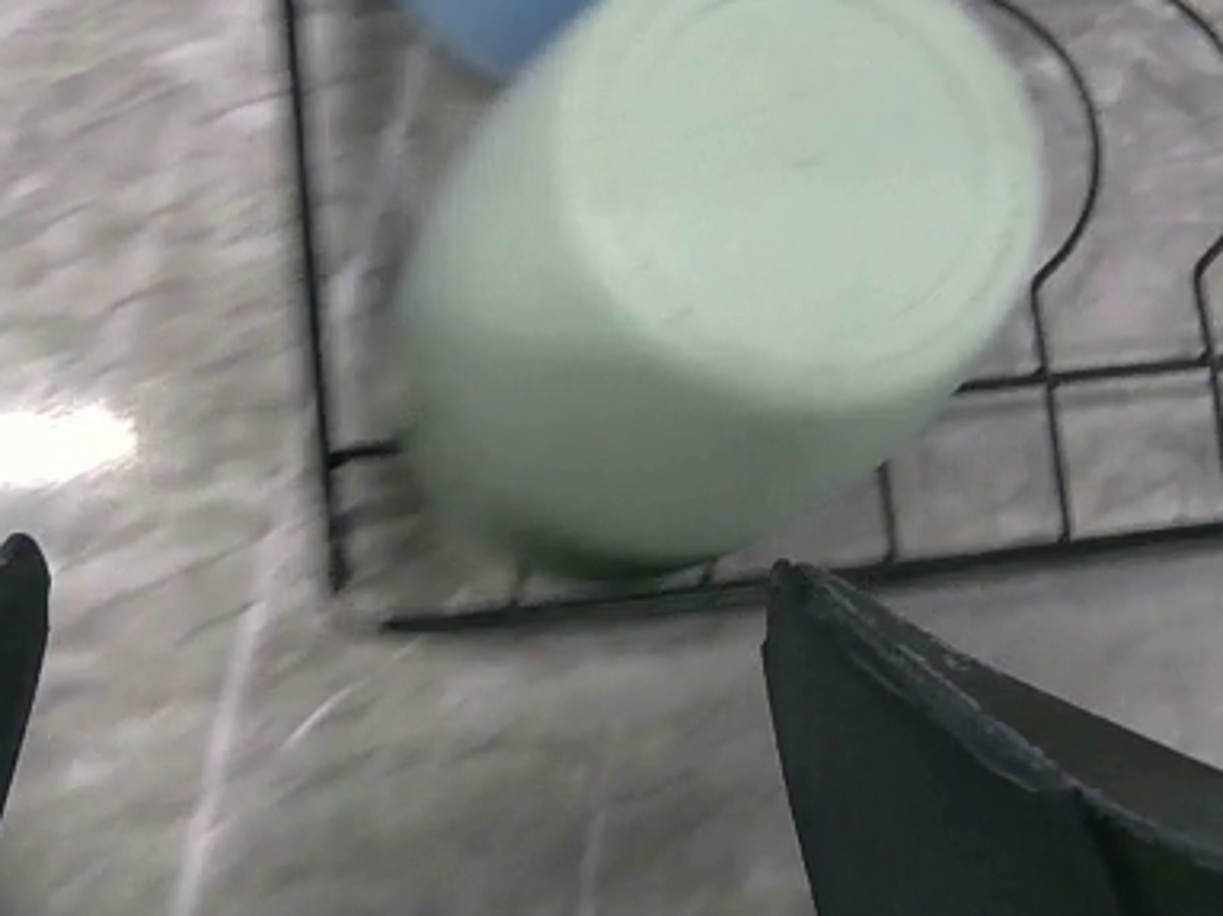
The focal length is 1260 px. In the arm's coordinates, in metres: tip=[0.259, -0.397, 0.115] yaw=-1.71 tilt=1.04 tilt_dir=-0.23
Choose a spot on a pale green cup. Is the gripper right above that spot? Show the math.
Pale green cup: pixel (729, 244)
Going straight down, the gripper lands at: (346, 599)
Offset right in the image ~ 0.029 m
Offset up in the image ~ 0.033 m
Image right, in the arm's axes = (cos(yaw), sin(yaw)) = (cos(-1.71), sin(-1.71)) = (-0.139, -0.990)
Image up, in the arm's axes = (-sin(yaw), cos(yaw)) = (0.990, -0.139)
Move = offset right * image right + offset up * image up = 0.029 * (-0.139, -0.990) + 0.033 * (0.990, -0.139) = (0.029, -0.033) m
New position = tip + move = (0.259, -0.397) + (0.029, -0.033) = (0.288, -0.430) m
Distance to move = sqrt(0.029**2 + (-0.033)**2) = 0.044 m
Lined up (within 0.02 m)? 0.044 >= 0.02, so no
